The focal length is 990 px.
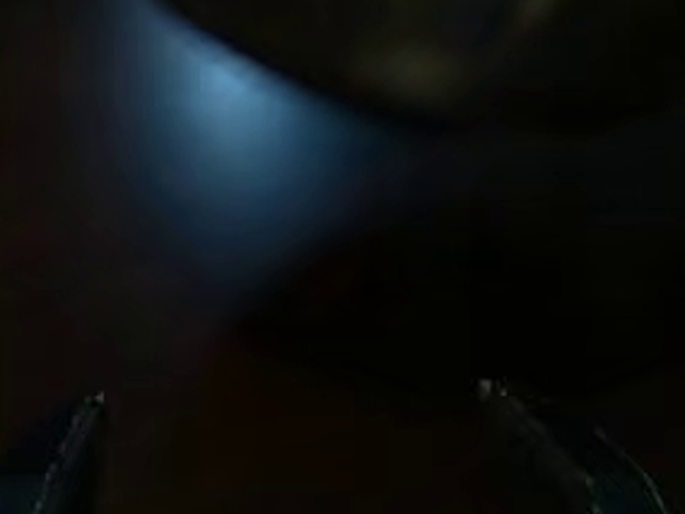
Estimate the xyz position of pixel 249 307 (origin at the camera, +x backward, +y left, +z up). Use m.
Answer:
(-0.193, 0.019, -0.010)

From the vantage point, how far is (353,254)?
205mm

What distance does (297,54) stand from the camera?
15.3cm

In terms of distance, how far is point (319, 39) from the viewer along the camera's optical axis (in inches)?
5.86

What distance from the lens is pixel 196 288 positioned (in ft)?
0.646

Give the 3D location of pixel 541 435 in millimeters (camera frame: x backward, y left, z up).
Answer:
(-97, -19, -17)

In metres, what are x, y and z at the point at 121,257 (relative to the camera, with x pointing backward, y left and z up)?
(-0.202, 0.046, 0.000)

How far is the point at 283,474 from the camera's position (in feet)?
0.540

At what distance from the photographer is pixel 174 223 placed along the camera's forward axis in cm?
21.1

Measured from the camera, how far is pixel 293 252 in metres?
0.205

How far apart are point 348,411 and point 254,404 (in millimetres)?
17

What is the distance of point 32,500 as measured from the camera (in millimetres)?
79

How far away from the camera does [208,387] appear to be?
0.582 ft
